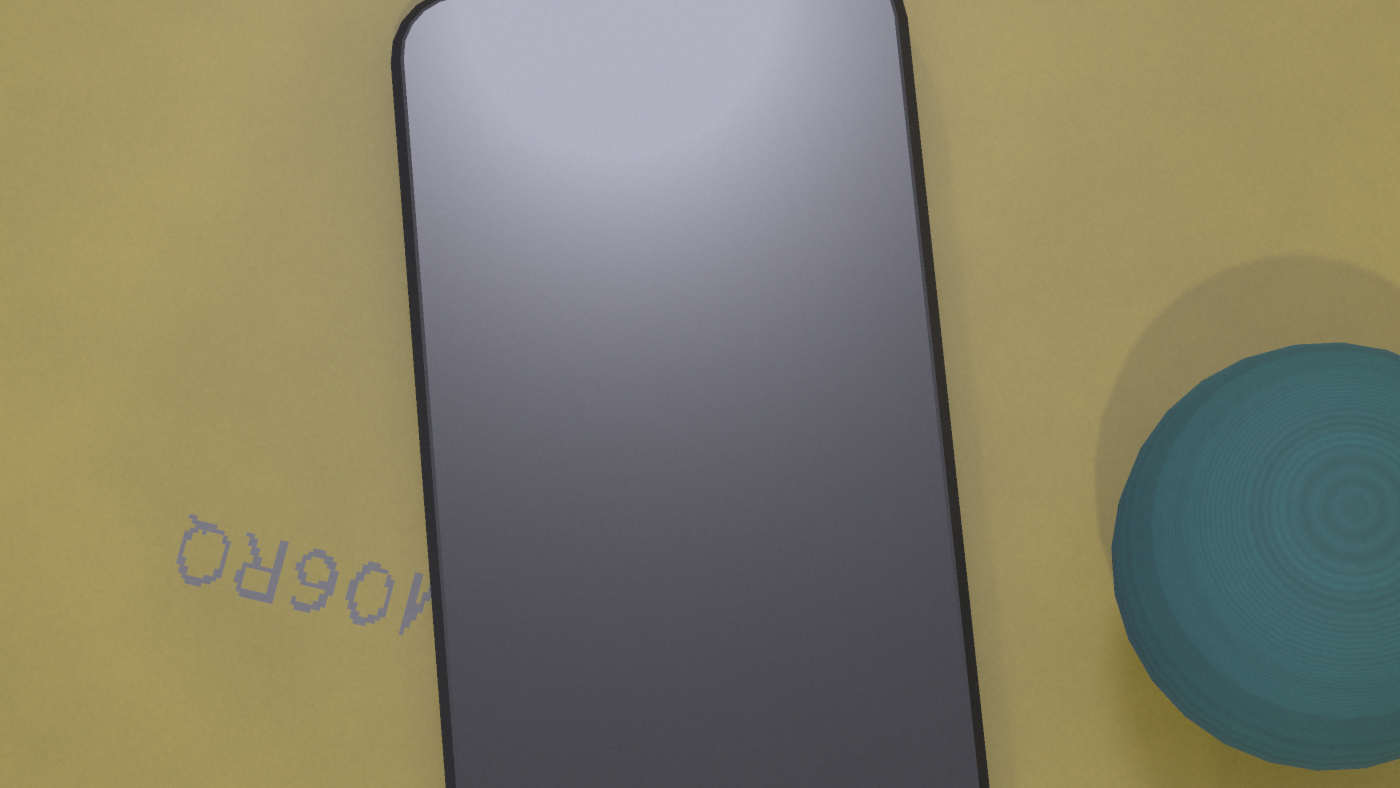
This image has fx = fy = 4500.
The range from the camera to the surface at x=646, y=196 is 0.631 m.
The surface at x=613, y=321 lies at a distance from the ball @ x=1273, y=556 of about 0.106 m.
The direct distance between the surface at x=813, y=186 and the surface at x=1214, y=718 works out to 0.099 m.
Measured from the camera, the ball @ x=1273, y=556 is 0.570 m away.
